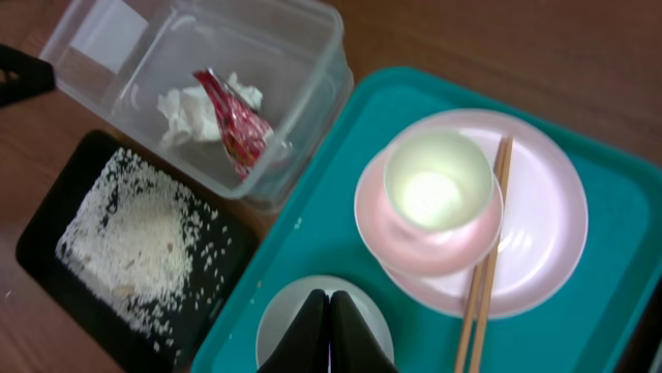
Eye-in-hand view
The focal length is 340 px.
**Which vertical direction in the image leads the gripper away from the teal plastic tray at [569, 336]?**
Up

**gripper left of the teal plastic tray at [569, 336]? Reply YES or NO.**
YES

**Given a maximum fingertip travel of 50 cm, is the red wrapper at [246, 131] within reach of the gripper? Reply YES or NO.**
YES

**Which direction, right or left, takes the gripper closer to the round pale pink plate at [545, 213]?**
Right

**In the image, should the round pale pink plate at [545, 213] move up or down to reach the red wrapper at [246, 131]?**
Up

